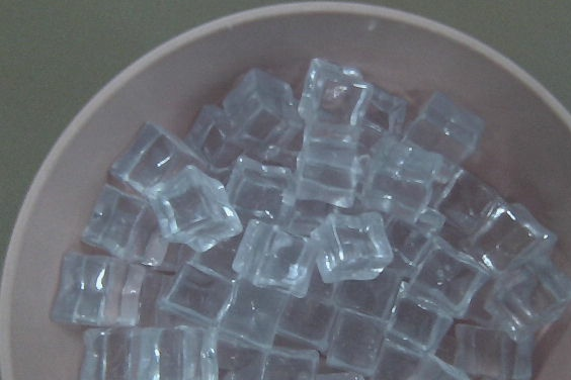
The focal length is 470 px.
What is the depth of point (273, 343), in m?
0.186
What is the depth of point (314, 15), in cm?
14.9
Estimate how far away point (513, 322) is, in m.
0.179
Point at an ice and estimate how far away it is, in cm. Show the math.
Pixel: (354, 244)
Endpoints: (319, 249), (389, 243)
Size in the image = sqrt((389 - 319)^2 + (249 - 243)^2) = 70 px
True size: about 2.7 cm
Depth = focal length * true size / size in the image = 470 * 2.7 / 70 = 18.1 cm
